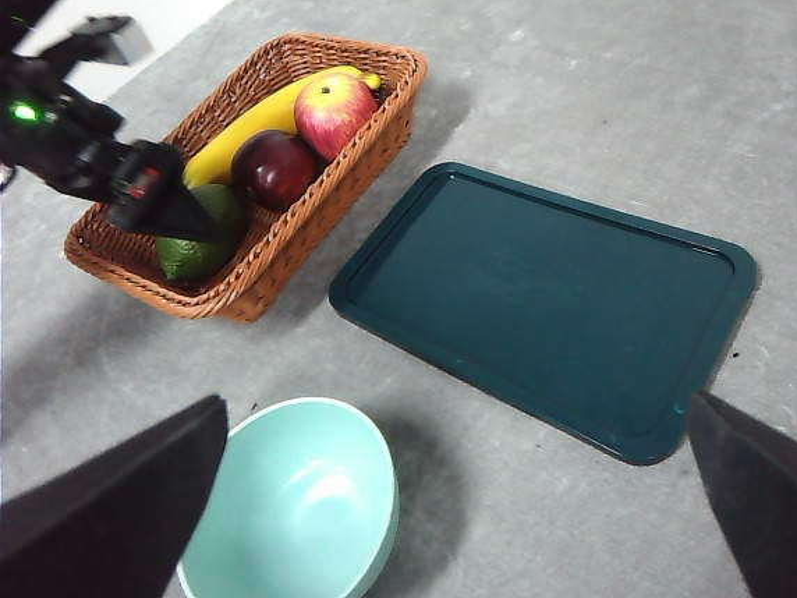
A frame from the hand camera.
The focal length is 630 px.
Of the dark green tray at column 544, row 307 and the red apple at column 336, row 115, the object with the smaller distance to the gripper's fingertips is the dark green tray.
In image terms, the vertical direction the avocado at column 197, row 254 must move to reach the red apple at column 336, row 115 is up.
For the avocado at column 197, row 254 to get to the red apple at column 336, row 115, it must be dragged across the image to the right.
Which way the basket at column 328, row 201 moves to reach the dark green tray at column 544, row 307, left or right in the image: right.
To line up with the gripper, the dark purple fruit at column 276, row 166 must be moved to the right in this image.
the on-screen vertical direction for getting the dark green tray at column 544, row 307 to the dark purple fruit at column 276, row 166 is up
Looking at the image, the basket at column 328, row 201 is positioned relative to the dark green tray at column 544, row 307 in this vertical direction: up.
